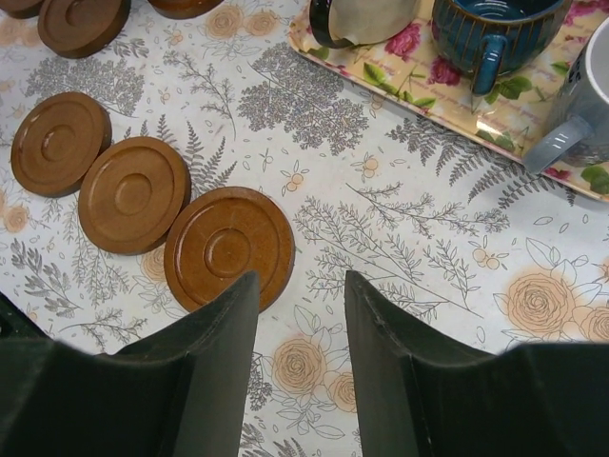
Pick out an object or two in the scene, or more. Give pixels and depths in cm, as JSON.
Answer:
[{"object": "rectangular floral tray", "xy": [419, 90], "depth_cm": 29.9}]

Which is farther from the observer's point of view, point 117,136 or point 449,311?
point 117,136

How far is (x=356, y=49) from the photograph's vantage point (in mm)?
320

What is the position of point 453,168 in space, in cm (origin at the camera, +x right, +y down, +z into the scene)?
(11.2, -4.8, 28.2)

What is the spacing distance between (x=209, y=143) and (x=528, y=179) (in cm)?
26.0

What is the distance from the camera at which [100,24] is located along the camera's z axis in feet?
1.272

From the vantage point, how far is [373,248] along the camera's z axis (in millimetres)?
282

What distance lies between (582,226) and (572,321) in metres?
0.065

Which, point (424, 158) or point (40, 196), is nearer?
point (424, 158)

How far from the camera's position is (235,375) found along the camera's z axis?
0.099m

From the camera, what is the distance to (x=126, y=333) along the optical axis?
1.025 ft

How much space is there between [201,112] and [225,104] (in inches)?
0.96

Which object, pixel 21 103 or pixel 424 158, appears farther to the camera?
pixel 21 103

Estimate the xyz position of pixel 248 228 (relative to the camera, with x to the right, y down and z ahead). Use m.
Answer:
(-0.045, -0.004, 0.300)

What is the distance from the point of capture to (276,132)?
323 mm

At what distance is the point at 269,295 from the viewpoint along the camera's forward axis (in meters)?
0.281

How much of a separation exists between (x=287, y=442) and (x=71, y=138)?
34.1 cm

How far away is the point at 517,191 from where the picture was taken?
10.54 inches
